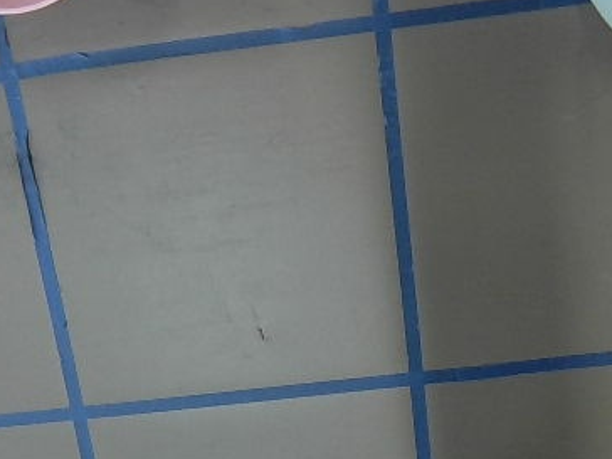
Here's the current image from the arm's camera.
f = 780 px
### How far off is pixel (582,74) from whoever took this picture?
roughly 19.2 inches

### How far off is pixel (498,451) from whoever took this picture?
roughly 21.4 inches

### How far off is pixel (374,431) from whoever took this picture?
roughly 21.4 inches

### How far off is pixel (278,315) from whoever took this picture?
roughly 20.8 inches

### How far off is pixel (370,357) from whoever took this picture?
roughly 21.0 inches

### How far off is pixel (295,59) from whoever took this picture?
roughly 19.4 inches

